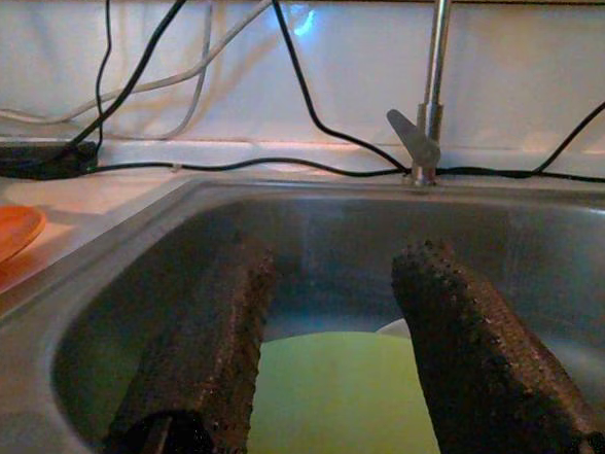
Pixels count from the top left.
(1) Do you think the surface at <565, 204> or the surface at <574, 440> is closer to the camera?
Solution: The surface at <574, 440>
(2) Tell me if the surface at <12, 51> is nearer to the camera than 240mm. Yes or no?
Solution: No
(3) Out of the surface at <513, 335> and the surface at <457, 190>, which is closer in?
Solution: The surface at <513, 335>
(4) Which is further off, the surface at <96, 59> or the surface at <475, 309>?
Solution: The surface at <96, 59>
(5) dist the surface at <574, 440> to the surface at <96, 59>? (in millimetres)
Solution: 594mm
